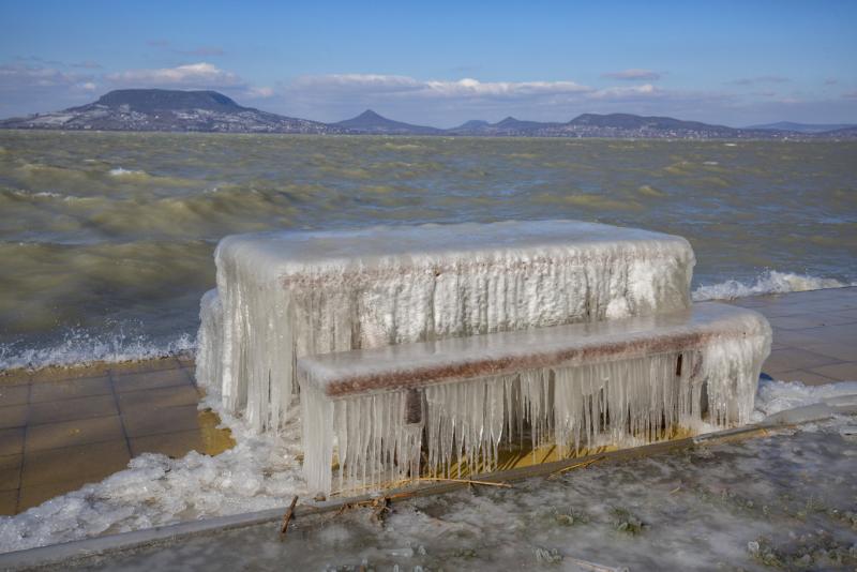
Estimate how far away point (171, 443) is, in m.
4.055
